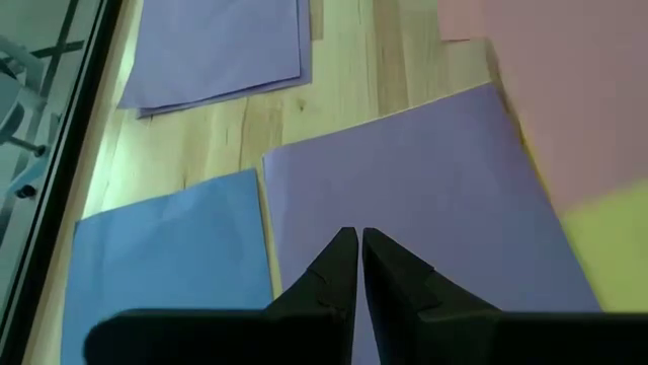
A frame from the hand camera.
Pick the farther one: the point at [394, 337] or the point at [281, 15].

point at [281, 15]

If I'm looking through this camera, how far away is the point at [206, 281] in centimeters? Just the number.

31.4

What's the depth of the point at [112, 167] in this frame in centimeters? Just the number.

39.1

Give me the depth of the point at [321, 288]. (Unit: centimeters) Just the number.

6.4

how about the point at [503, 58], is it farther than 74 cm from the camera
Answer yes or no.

No

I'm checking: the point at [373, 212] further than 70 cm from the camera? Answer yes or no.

No

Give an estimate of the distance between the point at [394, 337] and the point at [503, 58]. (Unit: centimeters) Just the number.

32.6

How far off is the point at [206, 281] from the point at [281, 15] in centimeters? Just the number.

31.8

